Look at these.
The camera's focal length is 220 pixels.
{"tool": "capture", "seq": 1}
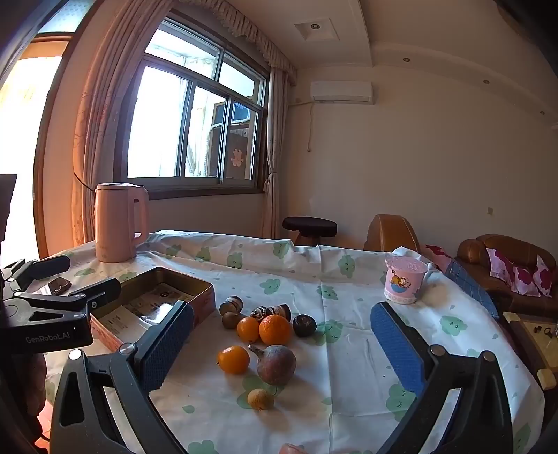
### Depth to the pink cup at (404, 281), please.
39.3 centimetres

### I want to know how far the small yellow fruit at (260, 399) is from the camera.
17.1 centimetres

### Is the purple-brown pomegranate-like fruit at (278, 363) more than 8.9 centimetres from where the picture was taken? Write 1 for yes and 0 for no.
1

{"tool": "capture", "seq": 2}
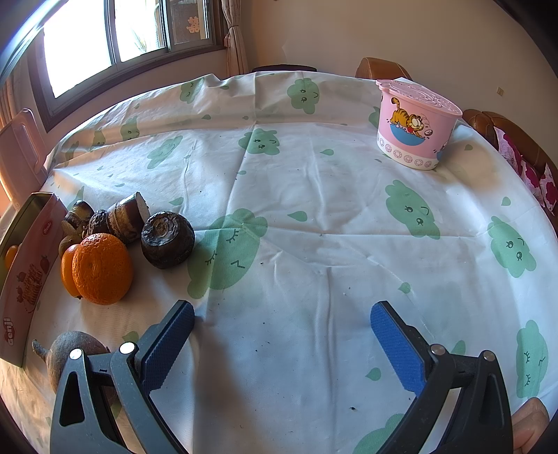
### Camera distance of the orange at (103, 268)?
9.3 centimetres

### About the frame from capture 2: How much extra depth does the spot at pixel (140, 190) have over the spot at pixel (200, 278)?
5.8 centimetres

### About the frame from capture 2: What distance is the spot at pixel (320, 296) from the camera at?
11.6 centimetres

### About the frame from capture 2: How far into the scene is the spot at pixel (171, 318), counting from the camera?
8.4 centimetres

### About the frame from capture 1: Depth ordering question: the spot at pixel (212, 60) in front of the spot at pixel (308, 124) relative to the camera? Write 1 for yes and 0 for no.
1

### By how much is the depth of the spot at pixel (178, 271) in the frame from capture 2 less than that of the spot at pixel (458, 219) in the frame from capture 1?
177.3 centimetres

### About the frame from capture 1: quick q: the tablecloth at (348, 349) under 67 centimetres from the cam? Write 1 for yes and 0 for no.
1

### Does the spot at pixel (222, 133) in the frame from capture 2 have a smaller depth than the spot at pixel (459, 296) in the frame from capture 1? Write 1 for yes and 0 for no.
1

